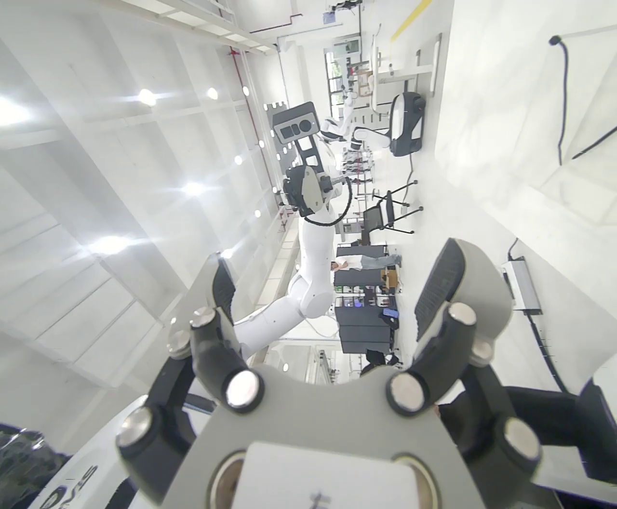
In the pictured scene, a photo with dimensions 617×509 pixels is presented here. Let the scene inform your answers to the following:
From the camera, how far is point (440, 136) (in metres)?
0.431

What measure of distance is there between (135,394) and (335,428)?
18.345 ft

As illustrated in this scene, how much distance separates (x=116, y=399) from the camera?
11.450ft

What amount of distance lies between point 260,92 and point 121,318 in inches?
246.64

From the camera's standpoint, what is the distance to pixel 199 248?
4.800 metres

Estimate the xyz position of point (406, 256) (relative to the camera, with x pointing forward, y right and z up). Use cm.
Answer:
(365.4, 135.4, -31.5)

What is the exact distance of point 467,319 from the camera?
6.8 cm

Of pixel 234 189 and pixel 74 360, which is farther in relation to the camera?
pixel 234 189

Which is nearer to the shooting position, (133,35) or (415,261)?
(415,261)

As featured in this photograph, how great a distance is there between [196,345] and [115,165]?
16.974ft

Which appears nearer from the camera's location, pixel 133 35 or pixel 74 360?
pixel 74 360

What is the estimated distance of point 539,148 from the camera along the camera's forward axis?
20.4 centimetres

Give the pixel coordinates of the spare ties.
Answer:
[563, 96]

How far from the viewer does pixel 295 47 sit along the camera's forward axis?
553.0cm

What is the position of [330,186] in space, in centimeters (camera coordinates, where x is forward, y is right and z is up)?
(30.0, 0.5, 7.2)

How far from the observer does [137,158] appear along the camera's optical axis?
390.3 cm

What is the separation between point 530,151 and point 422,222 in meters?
2.746

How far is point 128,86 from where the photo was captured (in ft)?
12.725
